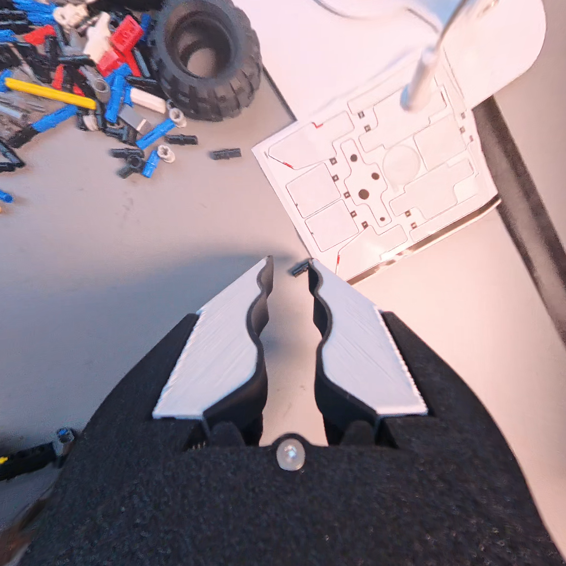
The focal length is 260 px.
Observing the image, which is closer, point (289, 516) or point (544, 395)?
point (289, 516)

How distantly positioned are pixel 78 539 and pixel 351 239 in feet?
0.528

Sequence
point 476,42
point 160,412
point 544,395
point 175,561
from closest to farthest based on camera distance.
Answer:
point 175,561 → point 160,412 → point 476,42 → point 544,395

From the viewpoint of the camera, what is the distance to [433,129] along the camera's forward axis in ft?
0.517

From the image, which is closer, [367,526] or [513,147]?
[367,526]

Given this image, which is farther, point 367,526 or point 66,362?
point 66,362

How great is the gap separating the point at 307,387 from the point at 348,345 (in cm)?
10.8

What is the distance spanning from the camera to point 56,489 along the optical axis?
0.170ft

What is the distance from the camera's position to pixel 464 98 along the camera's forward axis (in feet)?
0.524

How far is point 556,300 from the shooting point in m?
0.181

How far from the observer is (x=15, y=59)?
0.143 meters

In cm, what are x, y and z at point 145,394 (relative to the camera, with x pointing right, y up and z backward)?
(-3.5, -2.9, -6.8)

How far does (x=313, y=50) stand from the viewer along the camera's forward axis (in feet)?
0.506

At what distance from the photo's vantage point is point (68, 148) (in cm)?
15.5

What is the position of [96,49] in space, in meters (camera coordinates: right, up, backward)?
(-0.099, 0.123, -0.145)

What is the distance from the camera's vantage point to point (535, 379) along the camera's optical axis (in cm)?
18.5

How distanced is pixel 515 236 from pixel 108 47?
276 millimetres

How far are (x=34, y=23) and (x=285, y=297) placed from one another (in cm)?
19.9

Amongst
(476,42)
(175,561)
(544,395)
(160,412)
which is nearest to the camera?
(175,561)

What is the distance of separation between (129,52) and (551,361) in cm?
34.0

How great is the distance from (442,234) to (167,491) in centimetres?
18.6

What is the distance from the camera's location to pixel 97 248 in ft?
0.526

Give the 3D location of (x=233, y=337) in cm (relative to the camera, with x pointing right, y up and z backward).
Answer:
(-1.6, -1.8, -8.5)
